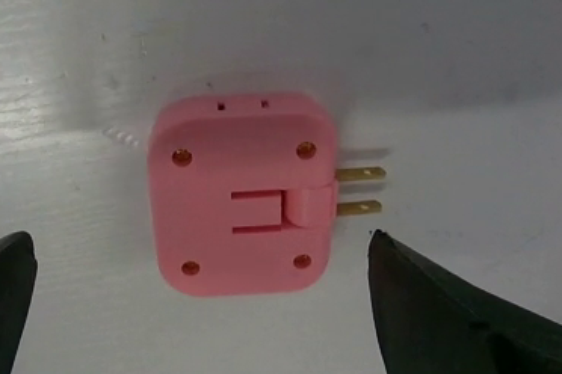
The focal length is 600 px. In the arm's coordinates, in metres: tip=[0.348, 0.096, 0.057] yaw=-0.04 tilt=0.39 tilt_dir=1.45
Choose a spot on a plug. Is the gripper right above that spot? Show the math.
Plug: pixel (242, 171)
Where the gripper would land: (199, 189)
Gap right in the image ≈ 0.013 m
Gap up in the image ≈ 0.006 m
Image right, in the arm's axes = (cos(yaw), sin(yaw)) = (cos(-0.04), sin(-0.04)) = (0.999, -0.040)
Image up, in the arm's axes = (-sin(yaw), cos(yaw)) = (0.040, 0.999)
Move = gap right * image right + gap up * image up = 0.013 * (0.999, -0.040) + 0.006 * (0.040, 0.999) = (0.013, 0.005) m
Goal = tip + move = (0.348, 0.096) + (0.013, 0.005) = (0.361, 0.101) m
Length of the move = sqrt(0.013^2 + 0.005^2) = 0.014 m
Lined up (within 0.02 m)? 0.014 < 0.02, so yes
